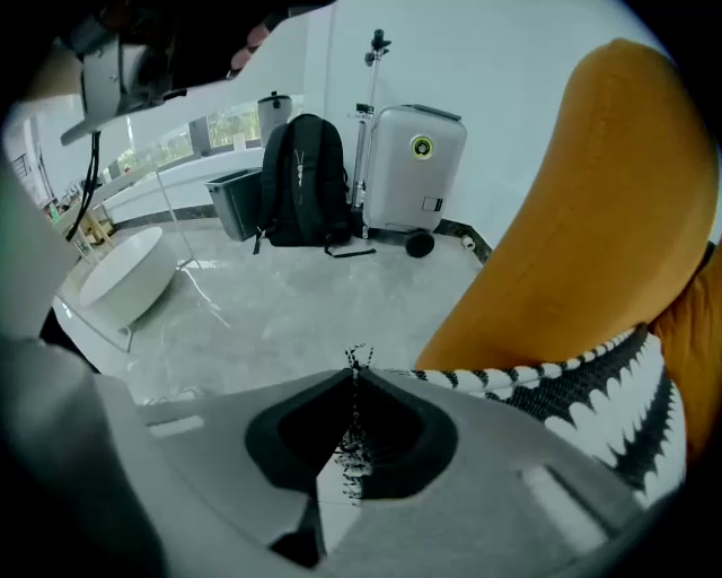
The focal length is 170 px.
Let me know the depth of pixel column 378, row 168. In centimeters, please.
47.3
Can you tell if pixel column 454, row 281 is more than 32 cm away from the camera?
yes
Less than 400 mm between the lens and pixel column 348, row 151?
no
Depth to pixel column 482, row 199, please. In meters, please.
0.658
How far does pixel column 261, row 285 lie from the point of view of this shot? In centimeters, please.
57.9
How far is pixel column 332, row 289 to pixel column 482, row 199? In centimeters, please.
80.7
